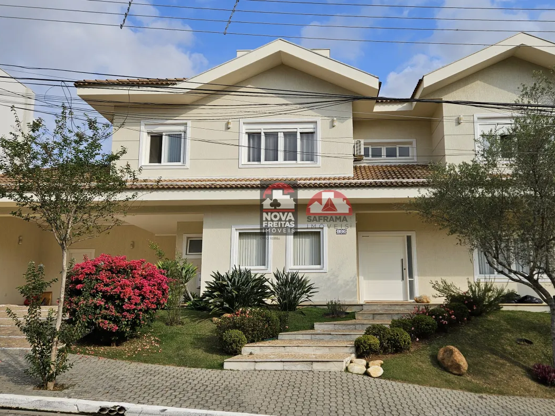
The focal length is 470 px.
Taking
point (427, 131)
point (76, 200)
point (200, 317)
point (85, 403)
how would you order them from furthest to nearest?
point (427, 131) → point (200, 317) → point (76, 200) → point (85, 403)

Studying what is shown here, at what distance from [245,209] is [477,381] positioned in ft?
26.3

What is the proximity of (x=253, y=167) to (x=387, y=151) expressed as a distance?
517 centimetres

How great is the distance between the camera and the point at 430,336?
10257 mm

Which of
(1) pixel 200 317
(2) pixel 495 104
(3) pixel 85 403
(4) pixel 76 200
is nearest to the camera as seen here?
(3) pixel 85 403

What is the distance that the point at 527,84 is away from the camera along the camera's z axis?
1479 cm

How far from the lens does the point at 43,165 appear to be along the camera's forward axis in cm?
804

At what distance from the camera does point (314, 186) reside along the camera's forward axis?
13031 millimetres

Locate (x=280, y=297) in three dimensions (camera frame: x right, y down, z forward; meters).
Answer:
(0.08, 2.37, 12.32)

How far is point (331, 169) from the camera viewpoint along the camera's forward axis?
14.7 metres

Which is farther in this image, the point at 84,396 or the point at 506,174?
the point at 506,174

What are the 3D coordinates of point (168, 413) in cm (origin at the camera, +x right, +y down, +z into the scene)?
(-151, 287, 660)

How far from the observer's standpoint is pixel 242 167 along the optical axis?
49.1 feet

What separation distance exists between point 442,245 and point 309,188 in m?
4.78

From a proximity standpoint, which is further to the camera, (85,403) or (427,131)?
(427,131)

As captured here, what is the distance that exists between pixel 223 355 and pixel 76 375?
2720 mm

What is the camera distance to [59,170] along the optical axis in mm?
7954

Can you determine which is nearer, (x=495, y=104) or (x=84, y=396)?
(x=84, y=396)

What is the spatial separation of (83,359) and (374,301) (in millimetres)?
8585

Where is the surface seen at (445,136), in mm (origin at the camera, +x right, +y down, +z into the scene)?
(5416, -2300, 14645)

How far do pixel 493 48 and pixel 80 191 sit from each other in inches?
508

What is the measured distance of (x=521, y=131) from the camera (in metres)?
8.62

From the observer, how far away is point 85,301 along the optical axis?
9272 millimetres
